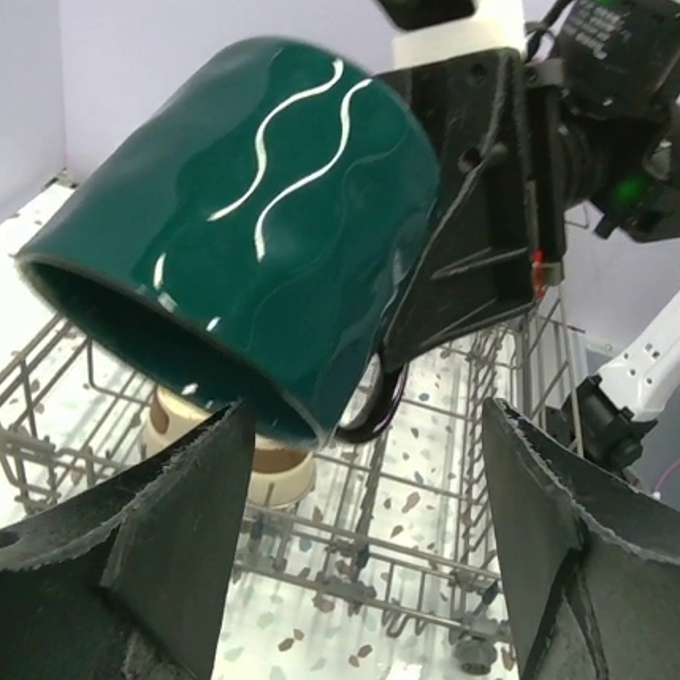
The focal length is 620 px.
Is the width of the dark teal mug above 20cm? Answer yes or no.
no
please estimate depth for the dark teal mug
about 12.6cm
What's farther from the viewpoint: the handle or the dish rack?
the dish rack
